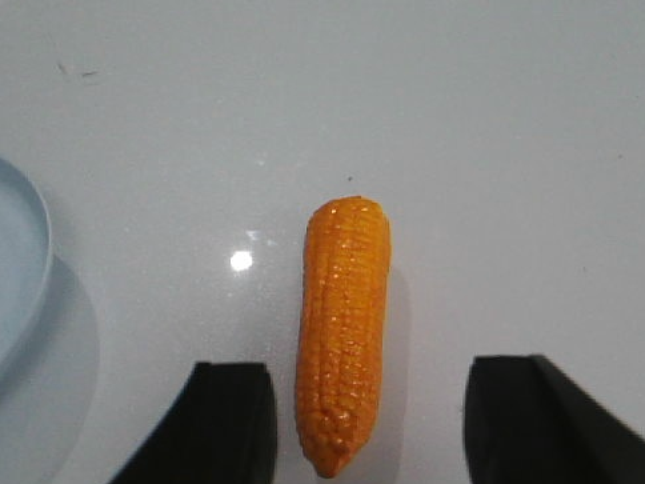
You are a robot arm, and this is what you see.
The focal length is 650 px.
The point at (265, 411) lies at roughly 4 inches from the camera.
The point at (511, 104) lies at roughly 16 inches from the camera.
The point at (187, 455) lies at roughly 3 inches from the camera.
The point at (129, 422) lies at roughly 13 inches from the camera.
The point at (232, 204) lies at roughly 15 inches from the camera.
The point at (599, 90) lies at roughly 16 inches from the camera.
